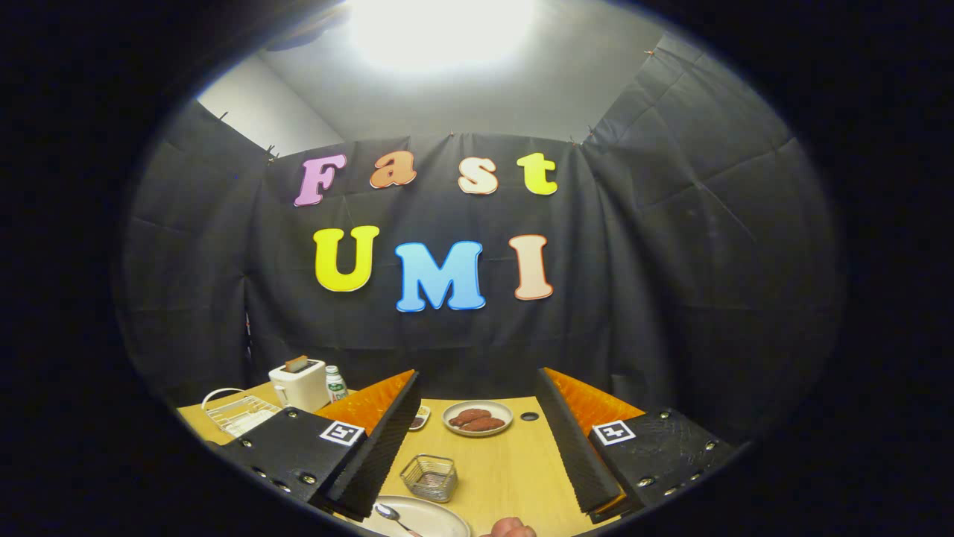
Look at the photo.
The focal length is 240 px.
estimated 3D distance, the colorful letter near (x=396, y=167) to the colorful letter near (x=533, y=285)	86.6 cm
